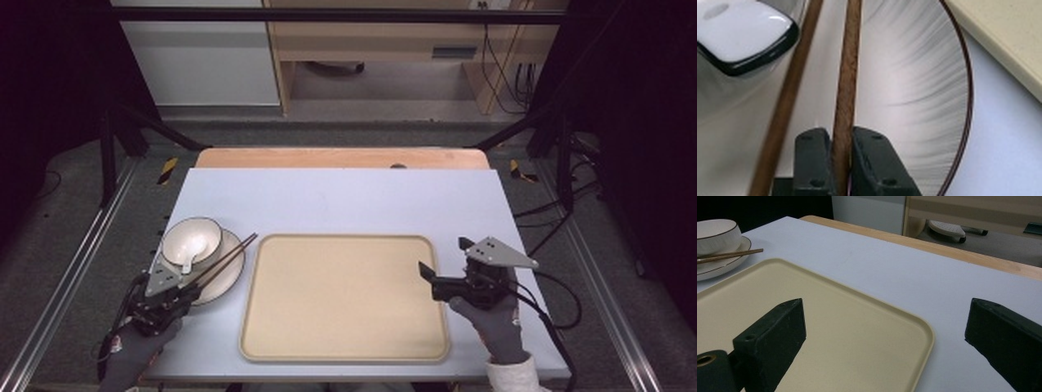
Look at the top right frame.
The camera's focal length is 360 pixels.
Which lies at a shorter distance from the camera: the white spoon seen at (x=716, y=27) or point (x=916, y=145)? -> The white spoon seen at (x=716, y=27) is closest.
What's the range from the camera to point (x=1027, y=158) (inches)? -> Estimated at 6.0 in.
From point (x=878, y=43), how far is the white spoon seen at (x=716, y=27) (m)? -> Looks like 0.105 m.
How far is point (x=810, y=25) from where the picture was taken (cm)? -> It's about 17.6 cm away.
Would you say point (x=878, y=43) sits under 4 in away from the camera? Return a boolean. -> false
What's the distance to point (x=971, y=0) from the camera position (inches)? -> About 7.7 in from the camera.
